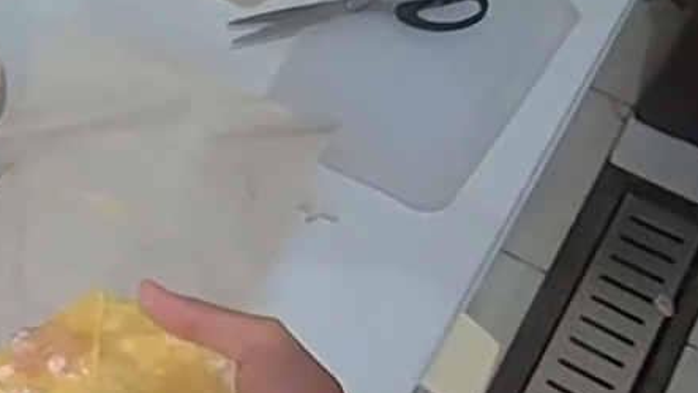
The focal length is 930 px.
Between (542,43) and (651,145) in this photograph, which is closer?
(542,43)

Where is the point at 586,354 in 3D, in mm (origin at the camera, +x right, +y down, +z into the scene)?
(372, 251, 1525)

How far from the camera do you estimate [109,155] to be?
0.676 meters

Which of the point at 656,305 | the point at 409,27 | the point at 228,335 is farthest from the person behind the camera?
the point at 656,305

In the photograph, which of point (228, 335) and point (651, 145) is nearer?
point (228, 335)

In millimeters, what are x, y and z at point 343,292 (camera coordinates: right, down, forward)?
(-4, 69, 673)

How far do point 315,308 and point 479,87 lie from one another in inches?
8.34

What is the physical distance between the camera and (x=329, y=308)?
67.3 cm

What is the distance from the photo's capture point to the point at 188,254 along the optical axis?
674 millimetres

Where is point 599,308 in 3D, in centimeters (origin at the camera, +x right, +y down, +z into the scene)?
(40.0, 18.2, 156.1)

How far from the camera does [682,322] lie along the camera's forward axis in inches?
60.99

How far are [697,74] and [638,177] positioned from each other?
0.195m

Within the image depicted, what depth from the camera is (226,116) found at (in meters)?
0.688

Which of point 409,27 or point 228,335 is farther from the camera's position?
point 409,27

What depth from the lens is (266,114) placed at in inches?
27.26

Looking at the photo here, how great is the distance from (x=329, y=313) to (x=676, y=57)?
3.660ft

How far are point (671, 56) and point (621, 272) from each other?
0.363 meters

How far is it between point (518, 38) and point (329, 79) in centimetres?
16.0

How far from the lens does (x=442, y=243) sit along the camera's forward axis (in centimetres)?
68.1

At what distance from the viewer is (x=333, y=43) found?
721 millimetres

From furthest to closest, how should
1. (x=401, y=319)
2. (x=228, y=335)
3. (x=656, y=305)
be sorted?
(x=656, y=305), (x=401, y=319), (x=228, y=335)

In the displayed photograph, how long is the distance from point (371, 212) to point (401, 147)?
55mm

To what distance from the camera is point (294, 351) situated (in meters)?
0.392
